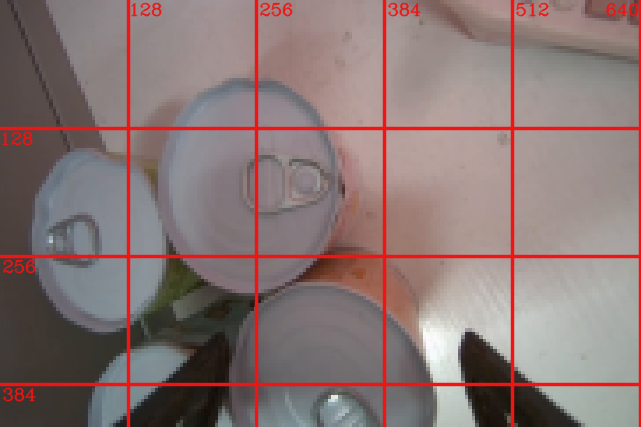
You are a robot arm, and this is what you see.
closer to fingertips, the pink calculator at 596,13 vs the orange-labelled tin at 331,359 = The orange-labelled tin
